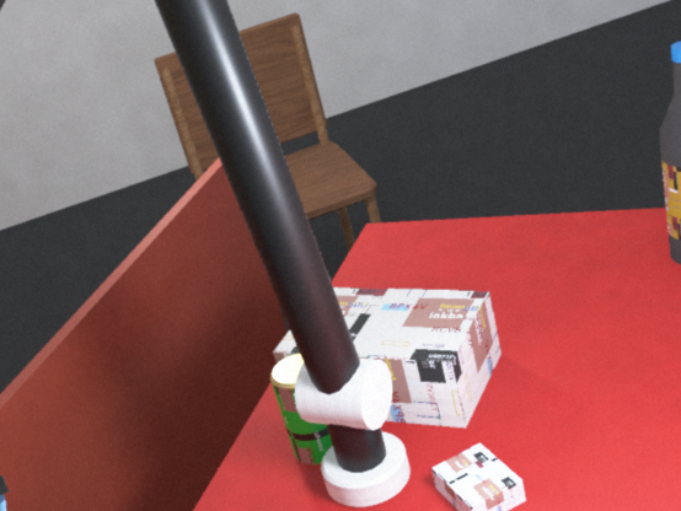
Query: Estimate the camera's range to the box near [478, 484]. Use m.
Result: 1.11 m
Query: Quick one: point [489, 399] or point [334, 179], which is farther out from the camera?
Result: point [334, 179]
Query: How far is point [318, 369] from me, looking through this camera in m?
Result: 1.09 m
